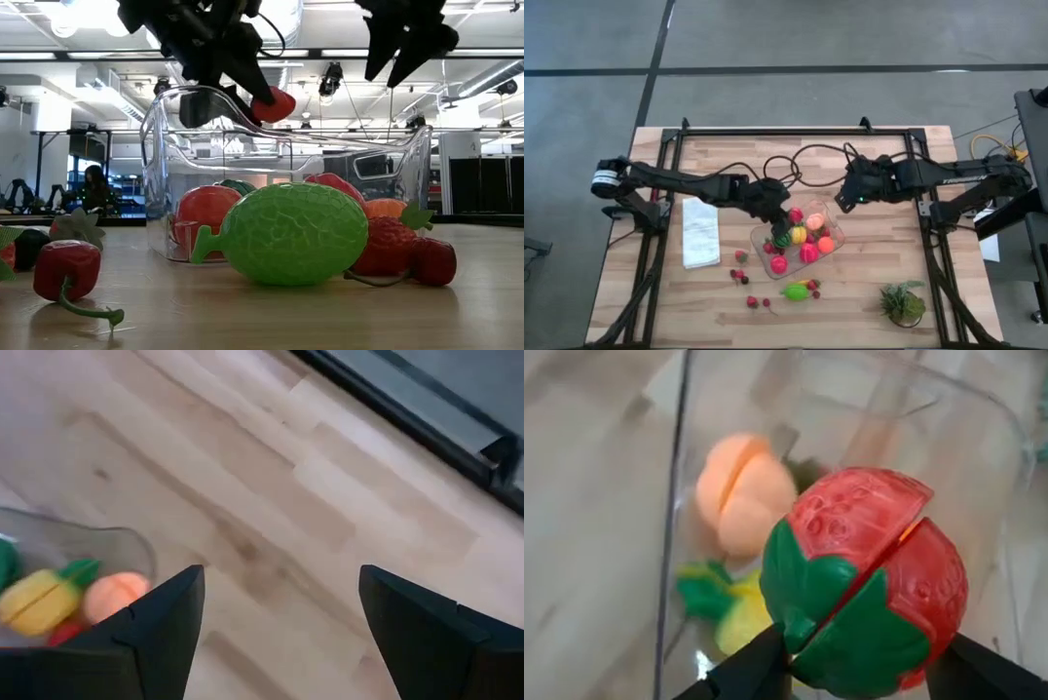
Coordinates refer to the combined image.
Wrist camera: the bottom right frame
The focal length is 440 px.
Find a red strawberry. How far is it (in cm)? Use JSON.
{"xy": [865, 600], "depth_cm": 8.1}
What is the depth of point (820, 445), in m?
0.289
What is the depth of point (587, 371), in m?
0.230
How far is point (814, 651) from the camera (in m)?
0.086
